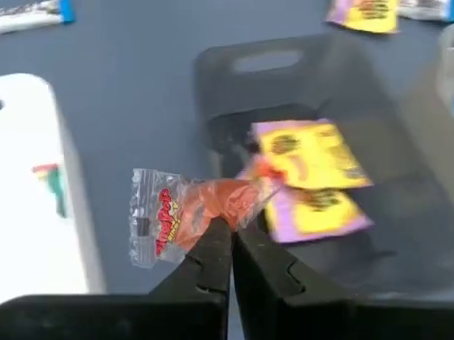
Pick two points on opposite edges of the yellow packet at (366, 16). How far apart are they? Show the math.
Actual span ≈ 7.7 cm
Edges: (327, 16), (396, 16)
Span in pixels = 396 - 327 = 69 px
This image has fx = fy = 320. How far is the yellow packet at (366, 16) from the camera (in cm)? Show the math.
Depth = focal length × actual span / span in pixels = 320 × 7.7 / 69 = 35.7 cm
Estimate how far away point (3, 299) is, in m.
0.23
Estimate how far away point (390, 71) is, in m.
0.34
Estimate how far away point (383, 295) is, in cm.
24.8
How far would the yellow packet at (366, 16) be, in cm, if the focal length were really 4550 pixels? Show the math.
Depth = focal length × actual span / span in pixels = 4550 × 7.7 / 69 = 507.8 cm
